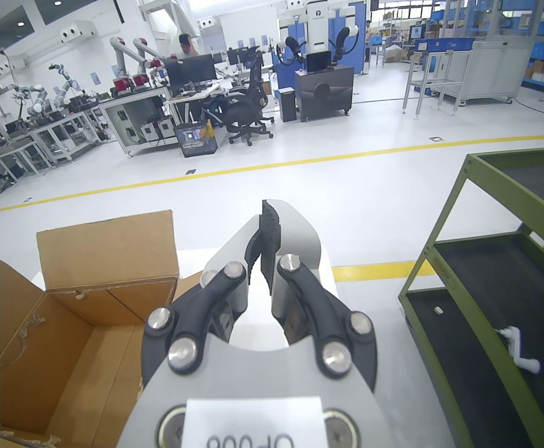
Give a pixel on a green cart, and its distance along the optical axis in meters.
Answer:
(443,251), 0.626 meters

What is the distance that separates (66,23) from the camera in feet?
14.14

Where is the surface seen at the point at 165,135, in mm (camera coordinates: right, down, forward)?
(-1507, -1304, 3173)

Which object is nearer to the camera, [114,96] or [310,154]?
[310,154]

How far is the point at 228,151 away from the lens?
9.192 ft

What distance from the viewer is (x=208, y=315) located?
0.07 meters

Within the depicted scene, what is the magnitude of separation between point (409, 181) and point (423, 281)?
39.47 inches

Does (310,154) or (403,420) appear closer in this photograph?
(403,420)

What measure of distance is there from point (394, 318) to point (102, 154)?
16.660ft

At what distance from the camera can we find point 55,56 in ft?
15.06

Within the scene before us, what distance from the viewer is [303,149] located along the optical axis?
2.44m

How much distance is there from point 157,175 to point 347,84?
2.91 meters

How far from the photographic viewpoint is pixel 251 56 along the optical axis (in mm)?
2600

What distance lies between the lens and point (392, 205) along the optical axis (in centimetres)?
147.7

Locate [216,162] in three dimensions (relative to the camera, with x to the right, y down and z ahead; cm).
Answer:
(-58.2, -70.1, 258.9)

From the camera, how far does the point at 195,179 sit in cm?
233.1

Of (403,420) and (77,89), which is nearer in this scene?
(403,420)

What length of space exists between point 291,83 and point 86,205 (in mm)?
3789
